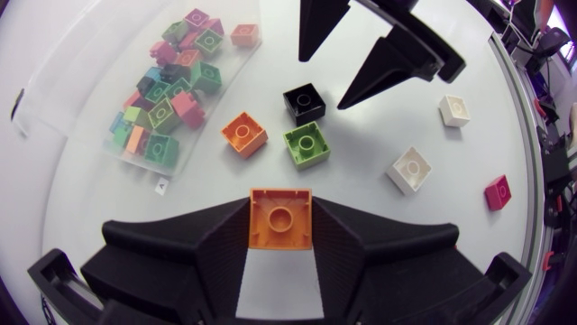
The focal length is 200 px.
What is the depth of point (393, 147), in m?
0.183
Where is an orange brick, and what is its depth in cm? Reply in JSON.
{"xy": [281, 210], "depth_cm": 9.9}
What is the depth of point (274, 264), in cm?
15.6
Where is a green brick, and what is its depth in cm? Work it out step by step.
Location: (309, 149)
Opposite edges: (299, 127), (315, 164)
Size in the image = √((315 - 299)² + (164 - 127)²) = 40 px
Physical size ≈ 3.5 cm
Depth = focal length · physical size / size in the image = 200 · 3.5 / 40 = 17.5 cm
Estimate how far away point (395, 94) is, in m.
0.207
